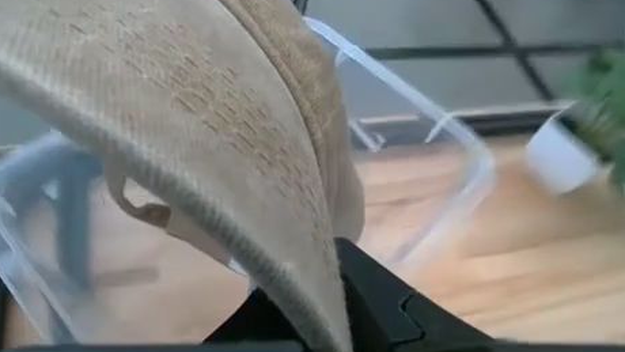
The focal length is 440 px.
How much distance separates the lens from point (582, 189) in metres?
0.492

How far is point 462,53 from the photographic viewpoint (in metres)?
2.067

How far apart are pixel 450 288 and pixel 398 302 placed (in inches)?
13.78

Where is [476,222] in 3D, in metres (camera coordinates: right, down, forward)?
(0.160, 0.046, 0.442)

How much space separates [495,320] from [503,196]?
0.447 ft

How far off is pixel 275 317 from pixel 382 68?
0.269m

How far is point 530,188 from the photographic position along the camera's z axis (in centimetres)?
48.0

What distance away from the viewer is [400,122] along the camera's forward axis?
31.6cm

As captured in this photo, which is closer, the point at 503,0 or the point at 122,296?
the point at 122,296

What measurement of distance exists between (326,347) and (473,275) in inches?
14.78

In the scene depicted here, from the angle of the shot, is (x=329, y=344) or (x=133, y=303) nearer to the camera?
(x=329, y=344)

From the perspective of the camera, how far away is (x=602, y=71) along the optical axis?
40.5 cm

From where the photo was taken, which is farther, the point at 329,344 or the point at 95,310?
the point at 95,310

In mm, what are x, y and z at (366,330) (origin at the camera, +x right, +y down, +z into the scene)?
(8, 24, 70)

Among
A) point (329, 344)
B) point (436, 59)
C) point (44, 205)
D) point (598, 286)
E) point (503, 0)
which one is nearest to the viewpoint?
point (329, 344)

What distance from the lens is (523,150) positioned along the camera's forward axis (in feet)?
1.667

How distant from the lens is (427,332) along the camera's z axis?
0.204 feet

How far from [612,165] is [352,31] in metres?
1.745

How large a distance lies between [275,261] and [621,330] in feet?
1.494

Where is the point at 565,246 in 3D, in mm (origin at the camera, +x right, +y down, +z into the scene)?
(248, 70, 445)

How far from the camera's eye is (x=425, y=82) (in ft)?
6.270

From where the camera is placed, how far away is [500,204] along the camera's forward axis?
18.11 inches

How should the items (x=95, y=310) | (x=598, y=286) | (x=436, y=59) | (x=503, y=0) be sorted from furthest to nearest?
(x=503, y=0)
(x=436, y=59)
(x=598, y=286)
(x=95, y=310)
